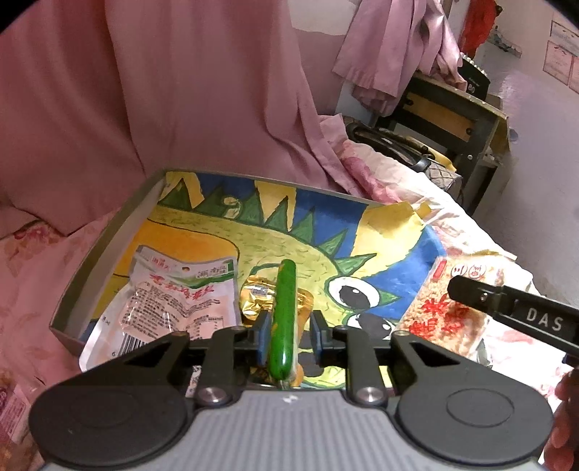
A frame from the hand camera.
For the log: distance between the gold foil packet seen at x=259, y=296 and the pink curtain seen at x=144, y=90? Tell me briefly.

Around 0.312 m.

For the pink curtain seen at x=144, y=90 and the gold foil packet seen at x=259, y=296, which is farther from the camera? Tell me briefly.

The pink curtain is further away.

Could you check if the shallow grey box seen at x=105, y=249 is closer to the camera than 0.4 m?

Yes.

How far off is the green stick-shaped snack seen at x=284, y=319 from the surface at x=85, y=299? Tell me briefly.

approx 0.159 m

